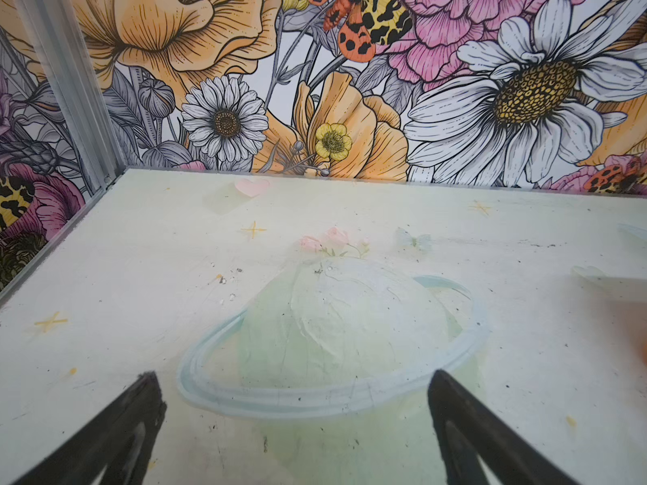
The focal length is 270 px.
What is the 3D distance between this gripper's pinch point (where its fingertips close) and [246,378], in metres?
0.12

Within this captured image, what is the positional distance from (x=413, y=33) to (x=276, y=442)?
439 mm

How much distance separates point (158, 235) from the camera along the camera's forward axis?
28.9 centimetres

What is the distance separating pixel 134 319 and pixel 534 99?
0.57 meters

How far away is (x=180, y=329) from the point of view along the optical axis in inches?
8.51

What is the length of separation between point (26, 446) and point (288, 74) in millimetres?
419

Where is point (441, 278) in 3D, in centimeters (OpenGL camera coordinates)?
(12.4, -3.5, -30.4)

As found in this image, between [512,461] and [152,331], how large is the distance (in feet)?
0.76

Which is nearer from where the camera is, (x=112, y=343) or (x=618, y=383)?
(x=112, y=343)

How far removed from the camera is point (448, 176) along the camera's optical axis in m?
0.49

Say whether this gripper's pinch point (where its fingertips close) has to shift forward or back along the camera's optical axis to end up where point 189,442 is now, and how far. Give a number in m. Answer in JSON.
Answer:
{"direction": "forward", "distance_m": 0.070}

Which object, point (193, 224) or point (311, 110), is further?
point (311, 110)

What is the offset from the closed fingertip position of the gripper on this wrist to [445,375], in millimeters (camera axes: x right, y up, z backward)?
(50, 7, 0)

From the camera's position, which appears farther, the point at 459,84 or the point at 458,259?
the point at 459,84

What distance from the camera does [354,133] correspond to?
1.404ft

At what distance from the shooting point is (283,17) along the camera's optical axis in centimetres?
32.9

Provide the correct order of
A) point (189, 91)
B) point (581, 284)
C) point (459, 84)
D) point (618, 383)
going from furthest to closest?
point (459, 84) → point (189, 91) → point (581, 284) → point (618, 383)

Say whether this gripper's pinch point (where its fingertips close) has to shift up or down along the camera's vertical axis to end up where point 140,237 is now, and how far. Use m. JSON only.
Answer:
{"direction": "up", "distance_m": 0.053}

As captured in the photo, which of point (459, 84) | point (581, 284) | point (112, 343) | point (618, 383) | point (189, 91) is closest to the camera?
point (112, 343)

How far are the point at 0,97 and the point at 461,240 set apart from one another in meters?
0.53

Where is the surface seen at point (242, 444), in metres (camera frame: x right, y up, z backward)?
(-0.051, -0.118, -0.170)

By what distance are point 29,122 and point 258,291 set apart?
1.069ft

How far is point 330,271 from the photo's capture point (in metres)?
0.29

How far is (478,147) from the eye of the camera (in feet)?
1.51

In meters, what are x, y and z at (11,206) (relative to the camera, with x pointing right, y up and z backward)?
(-0.340, 0.037, -0.262)

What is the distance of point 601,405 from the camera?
229mm

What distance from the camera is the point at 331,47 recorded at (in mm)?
356
